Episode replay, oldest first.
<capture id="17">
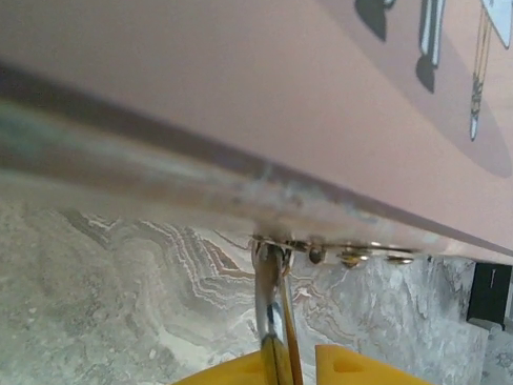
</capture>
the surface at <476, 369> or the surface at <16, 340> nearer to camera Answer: the surface at <16, 340>
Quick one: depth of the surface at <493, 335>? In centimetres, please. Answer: around 67.3 centimetres
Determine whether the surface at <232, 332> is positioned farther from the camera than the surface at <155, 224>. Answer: yep
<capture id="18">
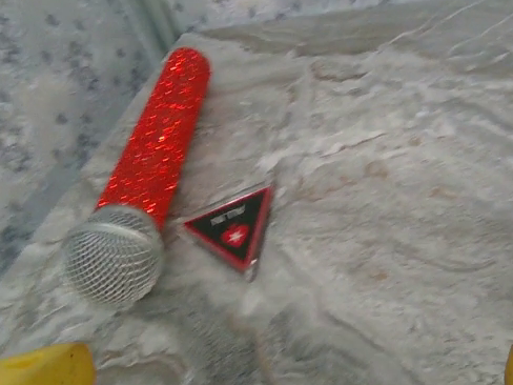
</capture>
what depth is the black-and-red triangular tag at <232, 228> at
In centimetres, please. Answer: around 24.1 centimetres
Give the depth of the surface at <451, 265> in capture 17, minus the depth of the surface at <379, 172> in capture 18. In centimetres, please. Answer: 15.2 centimetres
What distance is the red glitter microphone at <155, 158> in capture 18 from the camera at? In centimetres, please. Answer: around 26.6 centimetres
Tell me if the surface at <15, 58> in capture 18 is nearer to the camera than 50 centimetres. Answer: yep
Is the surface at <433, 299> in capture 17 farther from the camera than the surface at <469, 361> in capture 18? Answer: yep
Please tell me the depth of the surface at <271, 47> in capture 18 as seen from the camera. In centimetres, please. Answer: around 39.9 centimetres
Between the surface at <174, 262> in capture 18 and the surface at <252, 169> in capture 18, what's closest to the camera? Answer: the surface at <174, 262> in capture 18
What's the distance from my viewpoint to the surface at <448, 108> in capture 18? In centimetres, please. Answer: around 26.8 centimetres
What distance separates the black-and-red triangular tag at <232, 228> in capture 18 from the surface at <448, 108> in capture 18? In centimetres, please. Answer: around 16.5 centimetres
